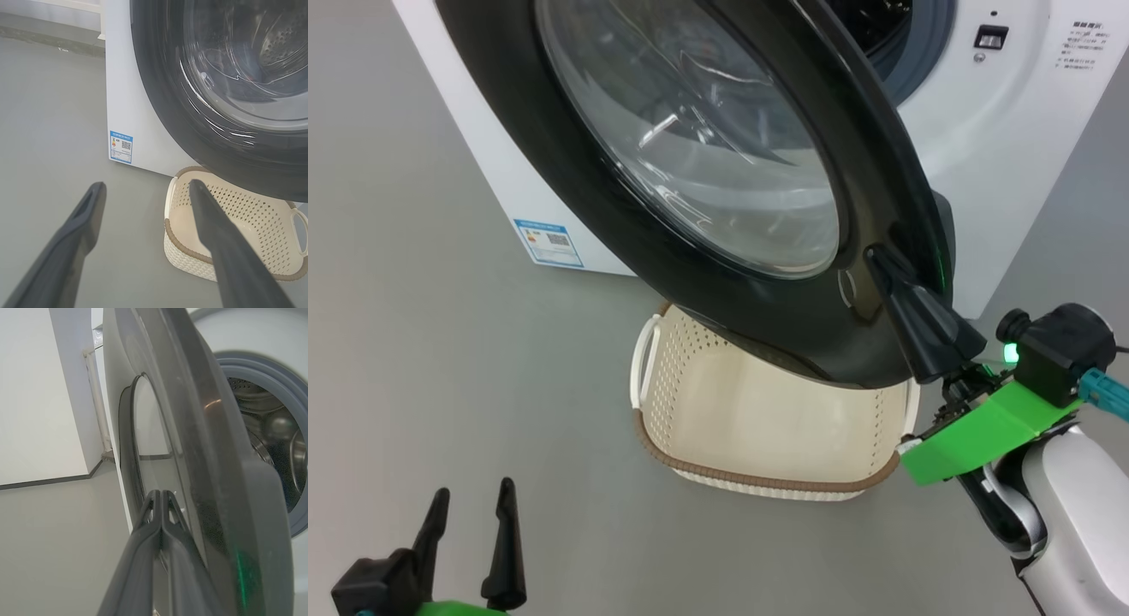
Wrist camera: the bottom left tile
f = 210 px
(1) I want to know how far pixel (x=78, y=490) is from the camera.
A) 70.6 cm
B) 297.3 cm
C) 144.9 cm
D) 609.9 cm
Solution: C) 144.9 cm
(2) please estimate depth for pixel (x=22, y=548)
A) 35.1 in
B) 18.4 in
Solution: A) 35.1 in
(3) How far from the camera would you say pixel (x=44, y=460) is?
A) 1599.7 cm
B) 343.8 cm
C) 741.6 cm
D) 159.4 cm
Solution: D) 159.4 cm
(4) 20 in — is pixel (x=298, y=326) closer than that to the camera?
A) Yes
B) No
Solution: A) Yes
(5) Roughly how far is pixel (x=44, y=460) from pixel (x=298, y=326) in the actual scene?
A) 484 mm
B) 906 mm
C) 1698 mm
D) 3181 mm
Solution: C) 1698 mm
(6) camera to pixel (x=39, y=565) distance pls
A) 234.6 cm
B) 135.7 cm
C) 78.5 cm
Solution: C) 78.5 cm
